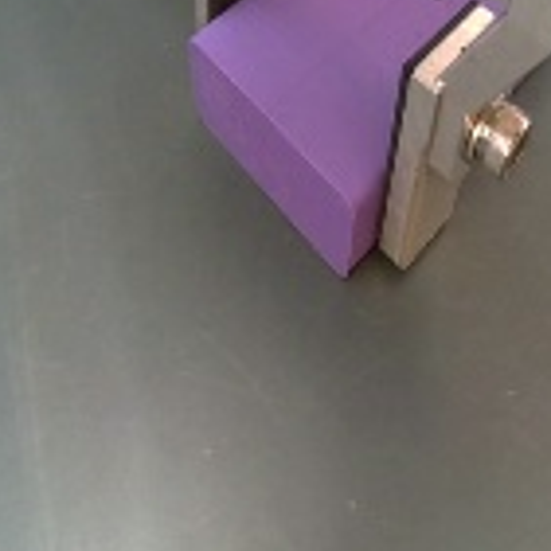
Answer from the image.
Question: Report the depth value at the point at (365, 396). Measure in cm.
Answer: 12.5

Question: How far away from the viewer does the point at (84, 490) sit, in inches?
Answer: 4.6

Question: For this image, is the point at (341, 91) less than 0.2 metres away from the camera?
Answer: Yes

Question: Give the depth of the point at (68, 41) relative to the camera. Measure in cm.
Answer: 16.8

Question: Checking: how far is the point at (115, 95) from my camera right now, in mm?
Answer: 159

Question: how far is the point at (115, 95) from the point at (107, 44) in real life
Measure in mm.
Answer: 15

